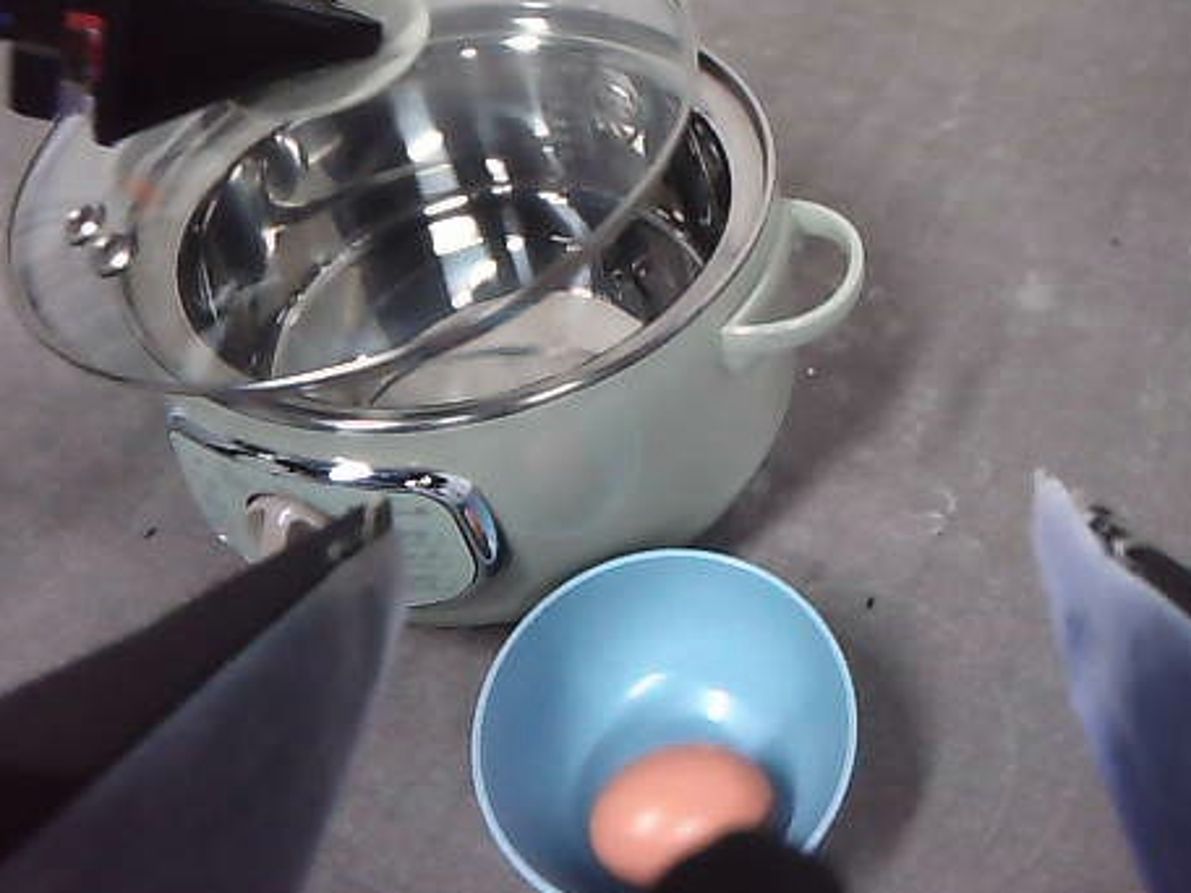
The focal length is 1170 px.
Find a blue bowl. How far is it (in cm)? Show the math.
Pixel: (555, 750)
Endpoints: (481, 810), (840, 647)
Apparent size = sqrt((840 - 481)^2 + (810 - 647)^2) = 394 px
Physical size ≈ 12.1 cm
Depth = focal length * physical size / apparent size = 1170 * 12.1 / 394 = 35.9 cm
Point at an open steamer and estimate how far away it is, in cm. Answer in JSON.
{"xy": [633, 413], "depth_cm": 38.0}
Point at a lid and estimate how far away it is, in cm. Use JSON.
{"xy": [372, 150], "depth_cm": 49.1}
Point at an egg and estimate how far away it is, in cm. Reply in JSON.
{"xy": [669, 810], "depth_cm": 36.7}
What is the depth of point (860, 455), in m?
0.50
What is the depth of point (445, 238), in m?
0.53
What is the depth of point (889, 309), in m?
0.56
